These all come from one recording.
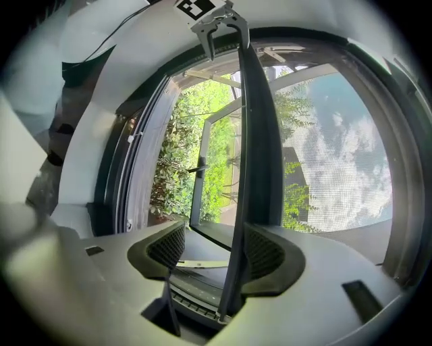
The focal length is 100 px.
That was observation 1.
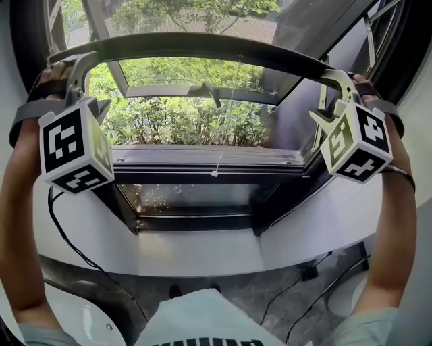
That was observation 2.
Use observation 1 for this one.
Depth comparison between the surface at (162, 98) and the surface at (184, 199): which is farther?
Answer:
The surface at (184, 199)
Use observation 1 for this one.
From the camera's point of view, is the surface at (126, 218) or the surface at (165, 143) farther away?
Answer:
The surface at (165, 143)
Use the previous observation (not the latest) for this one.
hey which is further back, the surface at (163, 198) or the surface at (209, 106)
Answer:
The surface at (209, 106)
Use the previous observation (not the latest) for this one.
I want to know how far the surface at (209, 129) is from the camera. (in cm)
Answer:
62.8 centimetres
